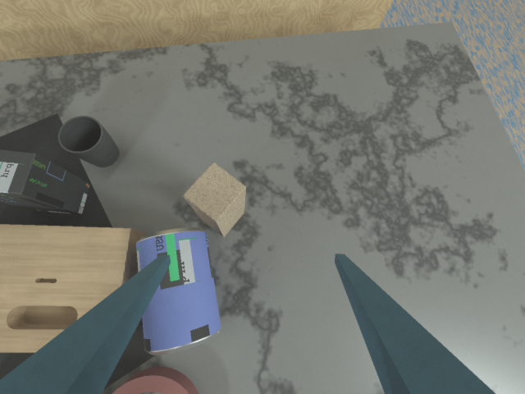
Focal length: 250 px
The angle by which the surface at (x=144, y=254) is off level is 37°.
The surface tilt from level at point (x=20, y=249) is 0°.
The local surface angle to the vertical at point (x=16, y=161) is 90°.
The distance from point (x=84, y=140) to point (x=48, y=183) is 8.9 centimetres.
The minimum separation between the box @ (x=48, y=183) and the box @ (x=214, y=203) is 14.7 centimetres.
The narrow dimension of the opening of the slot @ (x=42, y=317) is 2.1 centimetres.
